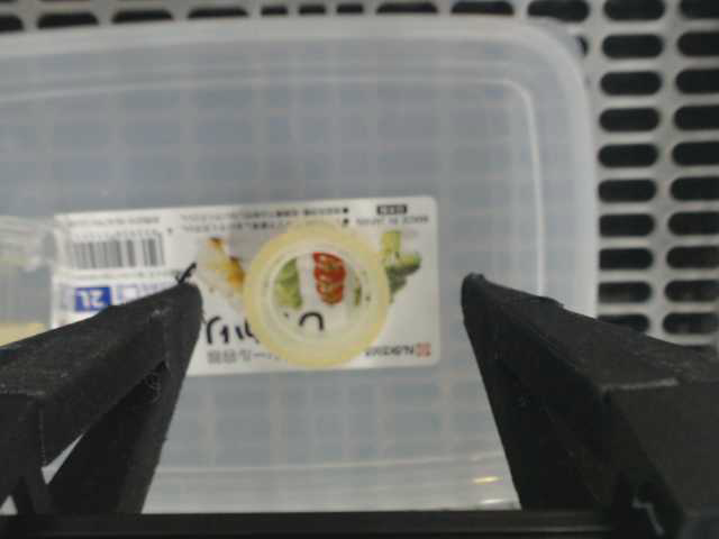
Q1. how far behind the spot at pixel column 574, row 339, depth-wise, is the spot at pixel column 193, row 331 (m)?
A1. 0.045 m.

Q2. how far behind the spot at pixel column 118, row 489, depth-wise, is the spot at pixel column 139, row 254 (m)?
A2. 0.089 m.

Q3. how far behind the spot at pixel column 637, row 496, depth-wise, is the spot at pixel column 574, row 82 (m)?
A3. 0.119 m.

